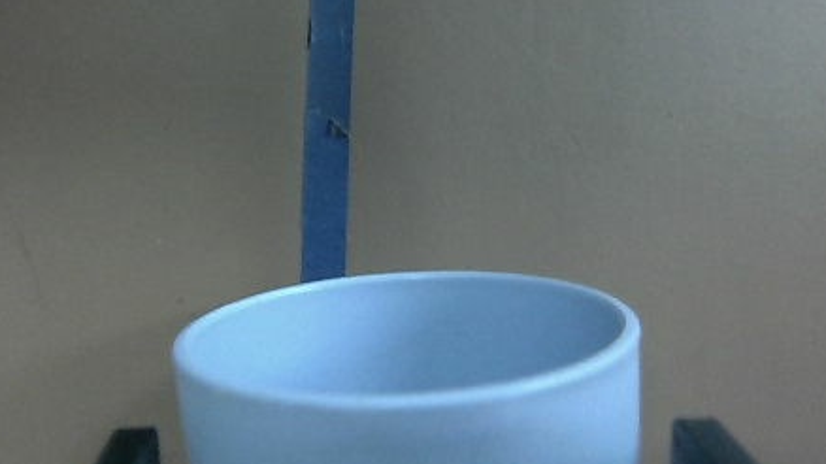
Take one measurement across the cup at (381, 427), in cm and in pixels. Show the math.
Actual span ≈ 8.0 cm
Edge pixels: (183, 427), (638, 427)
Span in the image = 638 - 183 = 455 px
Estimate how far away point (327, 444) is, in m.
0.13
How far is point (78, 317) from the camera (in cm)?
18.4
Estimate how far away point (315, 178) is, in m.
0.20
